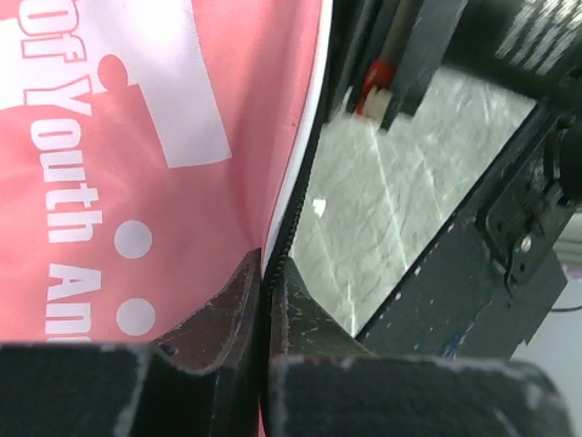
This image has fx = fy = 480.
What's the camera's distance to pixel (180, 54)?
A: 17.3 centimetres
B: 35.8 centimetres
Answer: A: 17.3 centimetres
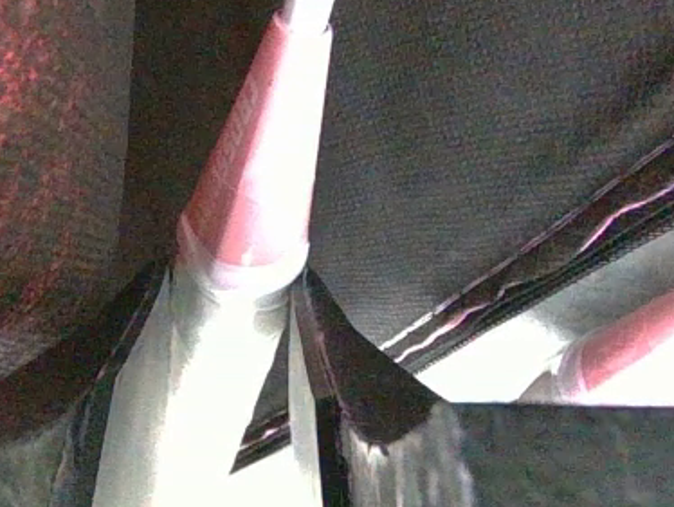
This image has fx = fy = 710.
What's the camera's distance to pixel (480, 130)?
A: 13.3 centimetres
B: 28.4 centimetres
Answer: A: 13.3 centimetres
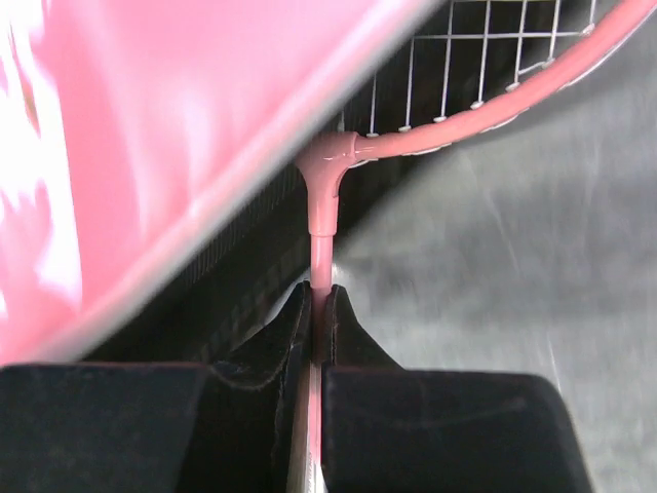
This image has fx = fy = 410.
What's the camera's distance to pixel (533, 149)?
A: 25.3 centimetres
B: 14.0 centimetres
Answer: B: 14.0 centimetres
